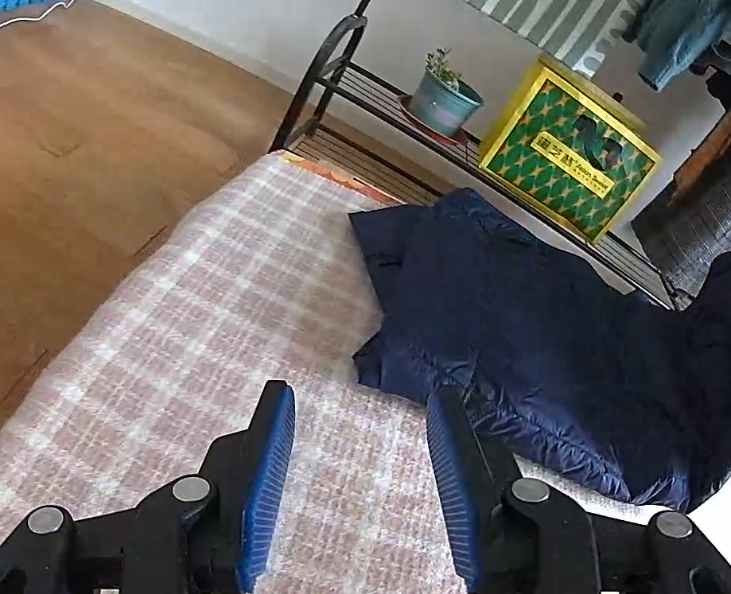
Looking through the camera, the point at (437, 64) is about 98.8 centimetres away.
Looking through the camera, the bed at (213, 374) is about 30.1 centimetres away.
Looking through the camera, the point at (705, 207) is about 85.4 centimetres away.
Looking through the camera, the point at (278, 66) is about 138.5 centimetres away.
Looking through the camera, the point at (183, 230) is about 39.1 centimetres away.
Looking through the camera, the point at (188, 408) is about 27.6 centimetres away.
